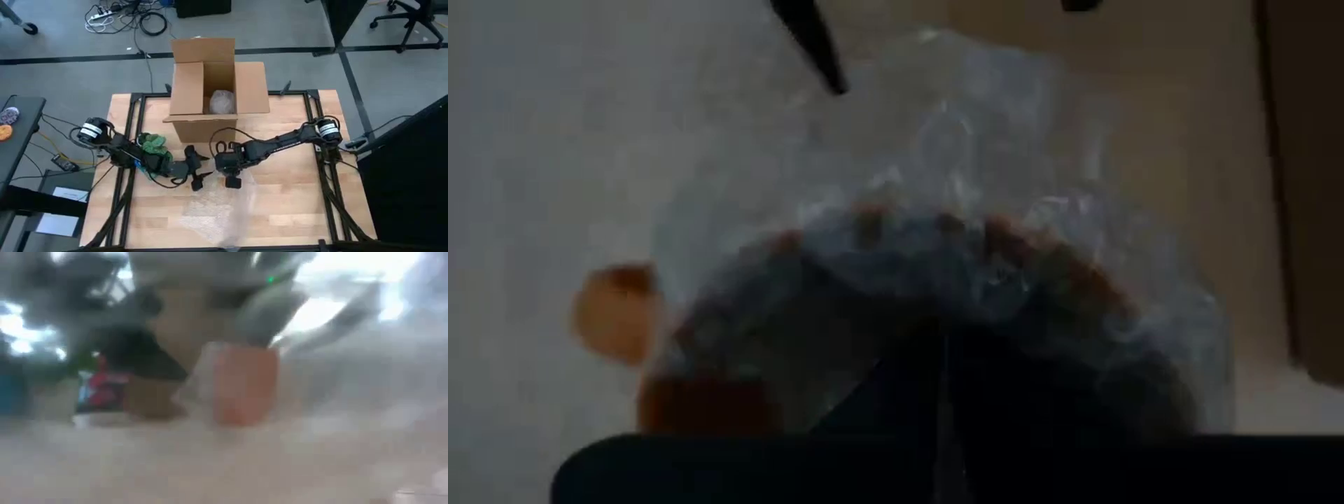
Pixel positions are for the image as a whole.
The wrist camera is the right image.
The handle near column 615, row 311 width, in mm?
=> Somewhere near 32 millimetres.
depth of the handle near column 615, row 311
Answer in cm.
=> Maybe 16.1 centimetres.
